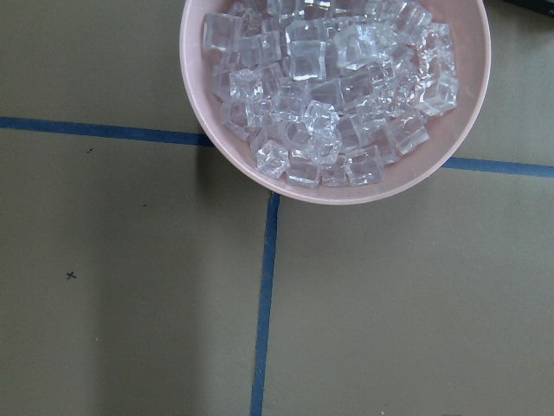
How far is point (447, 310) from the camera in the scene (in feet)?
1.174

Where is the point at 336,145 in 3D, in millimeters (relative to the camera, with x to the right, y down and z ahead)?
(42, -45, 290)

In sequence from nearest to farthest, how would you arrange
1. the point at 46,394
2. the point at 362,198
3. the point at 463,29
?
the point at 362,198
the point at 463,29
the point at 46,394

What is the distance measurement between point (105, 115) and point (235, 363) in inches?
9.48

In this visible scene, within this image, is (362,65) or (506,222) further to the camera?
(506,222)

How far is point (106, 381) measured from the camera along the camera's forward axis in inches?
13.49

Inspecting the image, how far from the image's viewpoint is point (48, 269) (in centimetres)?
34.0

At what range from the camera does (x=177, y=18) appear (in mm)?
344

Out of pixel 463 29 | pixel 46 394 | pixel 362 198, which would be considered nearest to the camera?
pixel 362 198

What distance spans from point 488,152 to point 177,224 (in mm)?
283

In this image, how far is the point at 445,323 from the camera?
0.358 m

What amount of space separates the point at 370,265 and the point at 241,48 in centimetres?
20.9

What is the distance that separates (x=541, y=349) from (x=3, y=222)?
487 mm

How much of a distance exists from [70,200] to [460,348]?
0.366m

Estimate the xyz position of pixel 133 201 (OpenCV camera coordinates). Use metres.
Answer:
(-0.124, -0.004, 0.343)

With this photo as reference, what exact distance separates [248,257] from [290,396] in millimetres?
127

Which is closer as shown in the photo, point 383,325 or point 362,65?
point 362,65

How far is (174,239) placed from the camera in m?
0.345

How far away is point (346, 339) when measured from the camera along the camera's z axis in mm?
353

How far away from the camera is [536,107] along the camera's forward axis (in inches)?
14.23

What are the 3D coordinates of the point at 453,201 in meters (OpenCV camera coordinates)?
(0.156, -0.005, 0.358)

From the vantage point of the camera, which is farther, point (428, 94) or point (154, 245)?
point (154, 245)

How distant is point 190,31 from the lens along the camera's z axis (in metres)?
0.257
